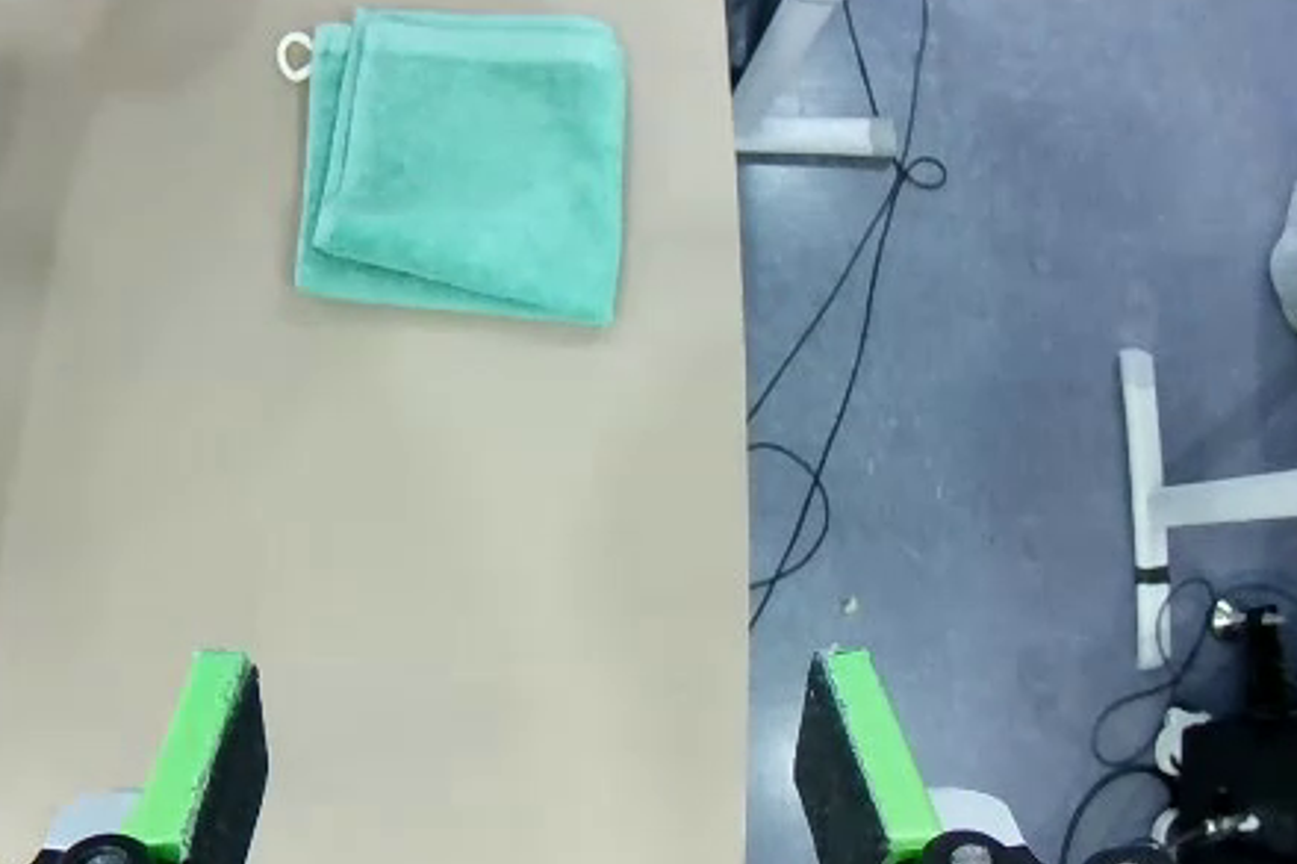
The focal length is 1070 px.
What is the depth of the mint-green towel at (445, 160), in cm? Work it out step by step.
Real size ≈ 18.2 cm
Endpoints: (308, 150), (622, 174)
Size in pixels = sqrt((622 - 308)^2 + (174 - 150)^2) = 315 px
Depth = focal length * real size / size in pixels = 1070 * 18.2 / 315 = 61.8 cm
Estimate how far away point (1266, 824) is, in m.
1.122
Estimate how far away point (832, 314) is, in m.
1.523
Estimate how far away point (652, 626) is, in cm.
57.6
